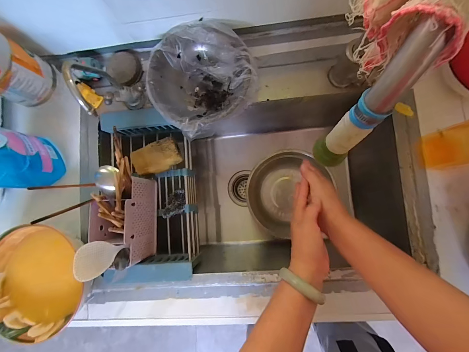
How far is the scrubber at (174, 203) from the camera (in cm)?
53.3
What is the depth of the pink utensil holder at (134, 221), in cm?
49.1
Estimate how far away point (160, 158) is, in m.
0.521
